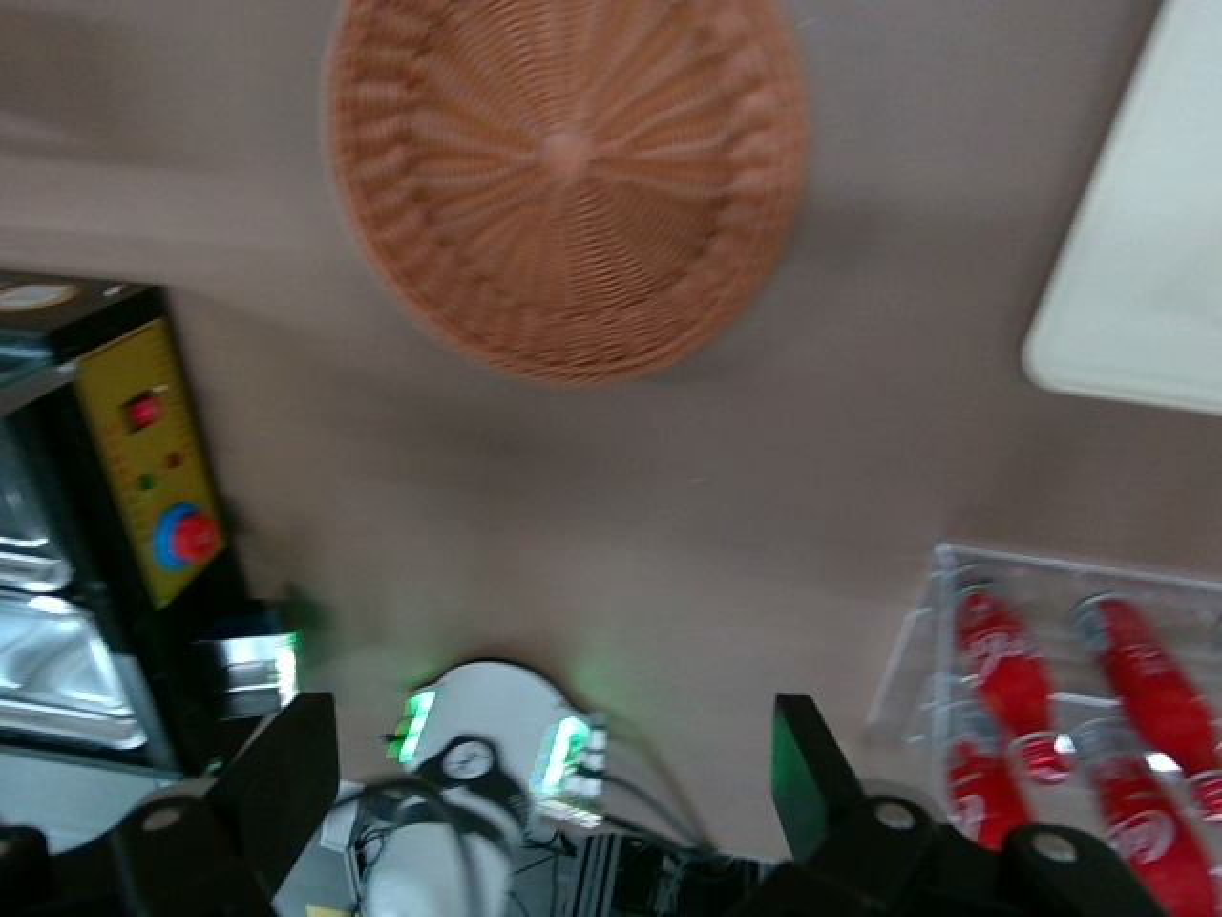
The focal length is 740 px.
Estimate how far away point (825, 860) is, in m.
0.093
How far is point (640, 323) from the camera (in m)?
0.520
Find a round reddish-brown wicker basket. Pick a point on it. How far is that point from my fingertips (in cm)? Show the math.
Where the fingertips would meet: pixel (561, 705), depth ~ 16.3 cm
Round reddish-brown wicker basket: pixel (569, 172), depth ~ 49.2 cm
Ahead = object depth - fingertip depth = 49.2 - 16.3 = 32.9 cm
Right of the fingertips ~ -1.9 cm
Down from the fingertips ~ -24.9 cm
Total distance = sqrt(ahead**2 + right**2 + down**2) = sqrt(32.9**2 + (-1.9)**2 + (-24.9)**2) = 41.3 cm
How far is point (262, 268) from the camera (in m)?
0.576
